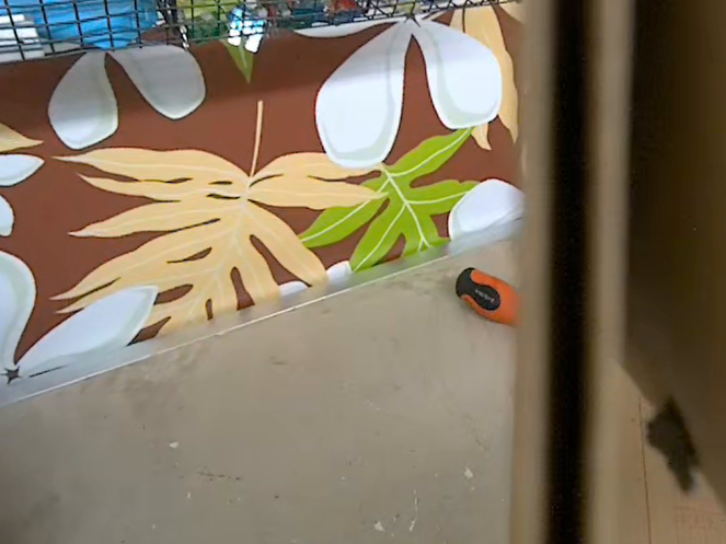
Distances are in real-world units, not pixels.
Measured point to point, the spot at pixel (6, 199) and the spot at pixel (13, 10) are 8.5 in apart.
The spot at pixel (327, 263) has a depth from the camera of 29.1 in.
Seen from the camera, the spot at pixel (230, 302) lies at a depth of 28.4 in.
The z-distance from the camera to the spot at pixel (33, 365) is 26.8 in.
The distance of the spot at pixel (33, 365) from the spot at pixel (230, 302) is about 6.0 in.
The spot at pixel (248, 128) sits 25.2 in from the camera.
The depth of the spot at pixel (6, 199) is 23.7 in.
